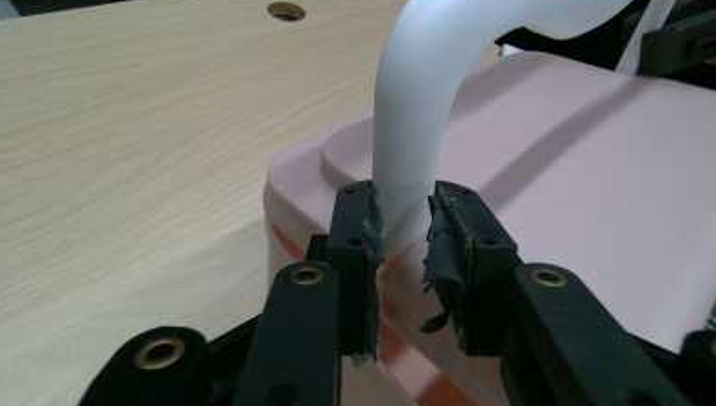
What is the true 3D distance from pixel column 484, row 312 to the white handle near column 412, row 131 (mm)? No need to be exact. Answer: About 42 mm.
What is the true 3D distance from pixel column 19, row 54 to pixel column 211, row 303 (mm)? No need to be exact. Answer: About 317 mm.
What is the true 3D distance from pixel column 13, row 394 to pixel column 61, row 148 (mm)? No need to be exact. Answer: About 187 mm.
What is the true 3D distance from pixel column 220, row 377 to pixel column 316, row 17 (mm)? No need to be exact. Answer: About 541 mm.
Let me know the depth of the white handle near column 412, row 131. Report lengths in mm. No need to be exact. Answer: 91 mm or so.
